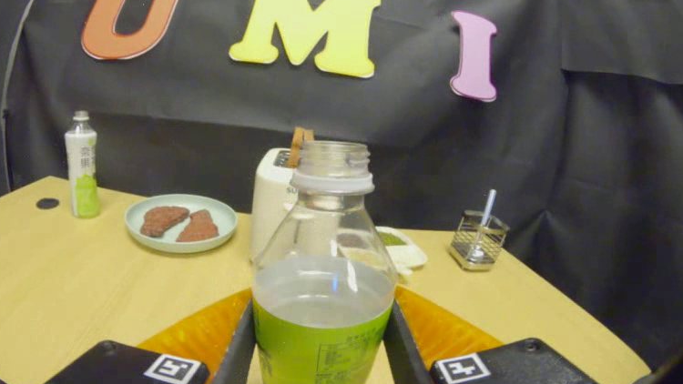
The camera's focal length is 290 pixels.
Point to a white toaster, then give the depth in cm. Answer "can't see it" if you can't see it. (273, 200), 34.6 centimetres
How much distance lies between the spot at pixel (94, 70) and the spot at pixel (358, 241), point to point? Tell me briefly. Around 79.4 centimetres.
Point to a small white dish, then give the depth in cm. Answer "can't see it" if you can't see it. (405, 253), 49.7 centimetres
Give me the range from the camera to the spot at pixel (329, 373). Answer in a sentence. That's 10.4 centimetres.
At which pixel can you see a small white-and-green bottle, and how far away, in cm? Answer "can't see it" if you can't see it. (81, 166), 34.9 centimetres
